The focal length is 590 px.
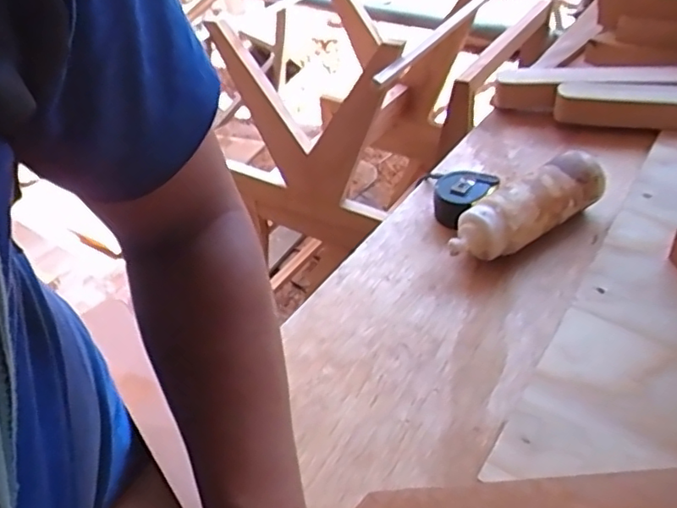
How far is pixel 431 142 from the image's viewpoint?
1538 millimetres

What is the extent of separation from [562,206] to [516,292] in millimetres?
109

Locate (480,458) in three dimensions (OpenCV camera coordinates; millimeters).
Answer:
(108, 156, 454)

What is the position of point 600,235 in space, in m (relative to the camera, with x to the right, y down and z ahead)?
(0.287, -0.020, 0.650)

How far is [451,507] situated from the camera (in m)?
0.378

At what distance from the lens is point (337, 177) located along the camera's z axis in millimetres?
1299

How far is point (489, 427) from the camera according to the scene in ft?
1.566

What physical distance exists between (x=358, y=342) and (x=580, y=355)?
0.197 m

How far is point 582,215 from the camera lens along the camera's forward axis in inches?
26.55

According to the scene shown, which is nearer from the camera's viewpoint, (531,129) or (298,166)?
(531,129)

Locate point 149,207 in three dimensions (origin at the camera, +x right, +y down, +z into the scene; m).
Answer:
(-0.102, -0.025, 0.319)

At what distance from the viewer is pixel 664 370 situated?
0.489 meters

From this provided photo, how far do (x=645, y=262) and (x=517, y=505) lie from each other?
0.326 metres

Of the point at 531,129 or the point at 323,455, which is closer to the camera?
the point at 323,455

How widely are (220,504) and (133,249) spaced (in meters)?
0.147

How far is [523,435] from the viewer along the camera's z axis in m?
0.461

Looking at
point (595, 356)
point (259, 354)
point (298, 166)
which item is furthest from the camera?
point (298, 166)

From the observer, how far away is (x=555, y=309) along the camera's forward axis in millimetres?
558

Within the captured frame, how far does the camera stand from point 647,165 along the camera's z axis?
2.316 ft

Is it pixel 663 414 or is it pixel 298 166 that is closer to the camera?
pixel 663 414

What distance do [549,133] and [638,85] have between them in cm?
13.0

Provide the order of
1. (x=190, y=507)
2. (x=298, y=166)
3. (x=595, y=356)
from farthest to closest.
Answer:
(x=298, y=166), (x=595, y=356), (x=190, y=507)

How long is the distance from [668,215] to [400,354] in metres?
0.336
